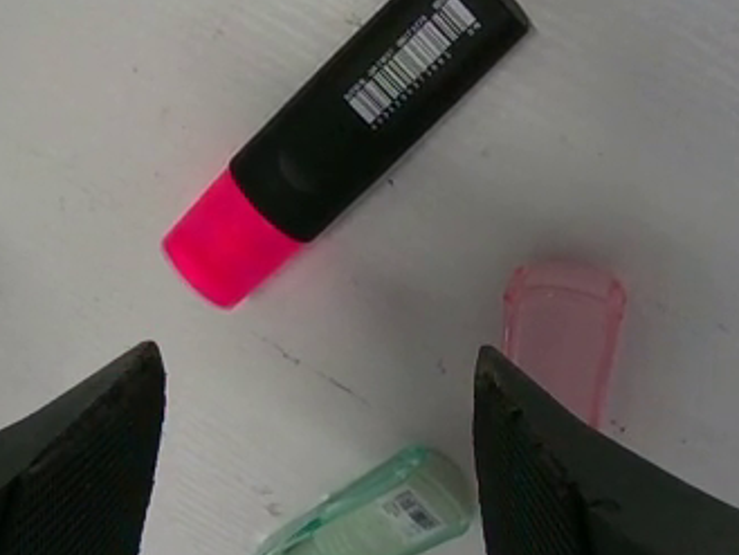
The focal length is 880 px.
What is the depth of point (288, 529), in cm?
26.9
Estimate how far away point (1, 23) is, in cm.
22.8
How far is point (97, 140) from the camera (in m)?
0.23
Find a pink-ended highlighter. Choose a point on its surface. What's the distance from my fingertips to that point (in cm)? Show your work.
Where the fingertips would meet: at (315, 363), depth: about 14.9 cm
Pink-ended highlighter: at (342, 129), depth: about 19.3 cm
Ahead = object depth - fingertip depth = 19.3 - 14.9 = 4.4 cm
Right of the fingertips: about 0.4 cm
Down from the fingertips: about -4.6 cm
Straight-line distance = sqrt(ahead^2 + right^2 + down^2) = sqrt(4.4^2 + 0.4^2 + (-4.6)^2) = 6.4 cm
